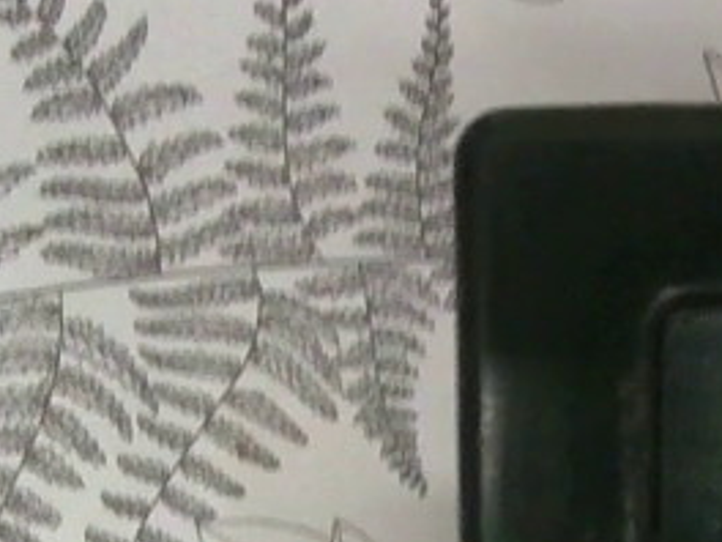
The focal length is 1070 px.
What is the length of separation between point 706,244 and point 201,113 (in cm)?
9.3

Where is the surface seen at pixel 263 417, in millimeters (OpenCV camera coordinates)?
(-12, 18, 136)

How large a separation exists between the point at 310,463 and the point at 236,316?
0.067 feet

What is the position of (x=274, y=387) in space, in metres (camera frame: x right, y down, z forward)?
(-0.010, 0.015, 0.136)

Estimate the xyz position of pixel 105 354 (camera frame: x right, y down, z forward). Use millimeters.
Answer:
(-31, 11, 141)

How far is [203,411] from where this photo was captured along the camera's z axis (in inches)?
5.42

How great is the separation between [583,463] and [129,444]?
92mm

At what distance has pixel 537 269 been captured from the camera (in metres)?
0.058

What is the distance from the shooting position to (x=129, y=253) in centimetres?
14.0

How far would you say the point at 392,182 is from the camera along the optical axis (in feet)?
0.437

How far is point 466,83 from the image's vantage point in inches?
5.18

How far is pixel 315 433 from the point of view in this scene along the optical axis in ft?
0.441

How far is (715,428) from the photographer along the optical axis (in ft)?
0.374

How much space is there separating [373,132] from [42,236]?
44 mm

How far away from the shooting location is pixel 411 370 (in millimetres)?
132

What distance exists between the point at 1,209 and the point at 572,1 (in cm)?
7.6

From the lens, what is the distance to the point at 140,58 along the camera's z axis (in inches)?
5.54

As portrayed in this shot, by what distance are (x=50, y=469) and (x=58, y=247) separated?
0.028 meters
